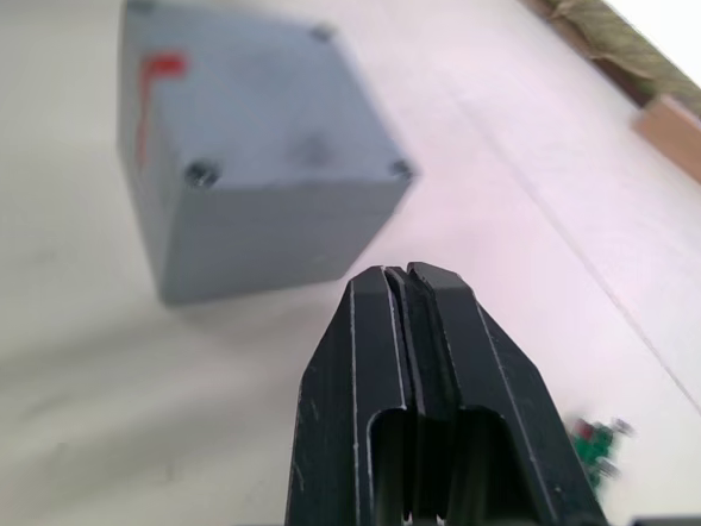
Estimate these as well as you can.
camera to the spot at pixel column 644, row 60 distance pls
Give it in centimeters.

48.1 cm.

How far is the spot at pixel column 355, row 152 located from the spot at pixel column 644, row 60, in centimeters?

50.0 cm.

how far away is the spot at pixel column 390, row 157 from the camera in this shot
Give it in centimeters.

13.8 cm.

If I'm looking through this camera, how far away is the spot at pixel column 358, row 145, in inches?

5.3 in.

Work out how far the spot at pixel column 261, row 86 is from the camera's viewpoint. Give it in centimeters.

13.2 cm.

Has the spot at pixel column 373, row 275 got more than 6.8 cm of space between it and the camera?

Yes.

